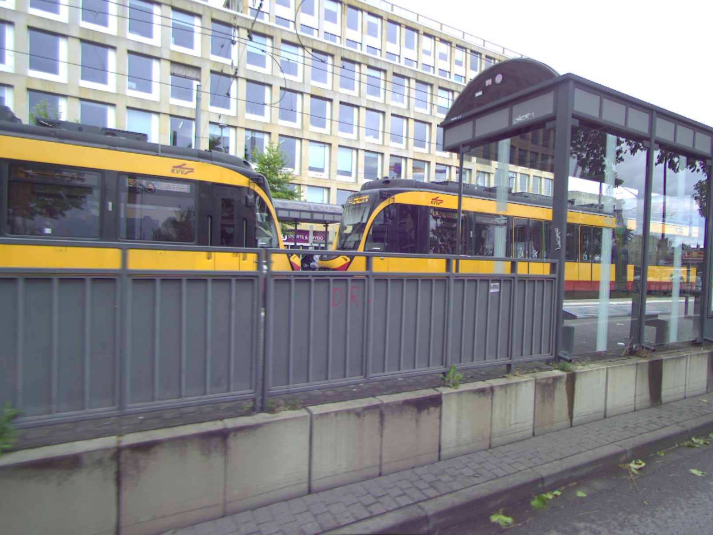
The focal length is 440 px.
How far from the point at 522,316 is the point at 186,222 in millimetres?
10416

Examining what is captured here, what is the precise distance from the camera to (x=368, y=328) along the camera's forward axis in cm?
299

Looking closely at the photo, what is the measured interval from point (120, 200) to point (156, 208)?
666mm

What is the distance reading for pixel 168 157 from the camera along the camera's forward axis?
31.6 feet

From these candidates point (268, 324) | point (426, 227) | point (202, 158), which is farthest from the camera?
point (426, 227)

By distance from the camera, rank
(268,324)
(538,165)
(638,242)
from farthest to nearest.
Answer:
(538,165) > (638,242) > (268,324)

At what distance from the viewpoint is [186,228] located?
12.1 metres

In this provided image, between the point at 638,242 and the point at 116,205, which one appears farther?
the point at 116,205

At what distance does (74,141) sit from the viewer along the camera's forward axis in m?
8.91

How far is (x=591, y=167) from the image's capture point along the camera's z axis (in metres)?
6.98

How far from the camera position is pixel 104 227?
9.07 metres

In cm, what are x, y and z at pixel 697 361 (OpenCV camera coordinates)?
(402, 106, 495)

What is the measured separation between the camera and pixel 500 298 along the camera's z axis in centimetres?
360

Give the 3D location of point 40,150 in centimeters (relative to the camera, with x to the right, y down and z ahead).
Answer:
(-593, -212, 862)

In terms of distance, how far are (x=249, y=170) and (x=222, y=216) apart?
91.3 inches

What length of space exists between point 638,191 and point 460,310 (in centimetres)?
276

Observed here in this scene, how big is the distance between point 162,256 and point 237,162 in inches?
107

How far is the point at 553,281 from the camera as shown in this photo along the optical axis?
3.86m

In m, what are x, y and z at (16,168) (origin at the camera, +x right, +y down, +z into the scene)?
(-7.43, -2.08, 10.08)

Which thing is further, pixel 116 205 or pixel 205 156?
pixel 205 156

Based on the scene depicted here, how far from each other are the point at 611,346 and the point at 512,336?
198 cm

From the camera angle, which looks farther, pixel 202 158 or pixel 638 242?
pixel 202 158

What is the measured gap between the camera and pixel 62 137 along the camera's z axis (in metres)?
8.84
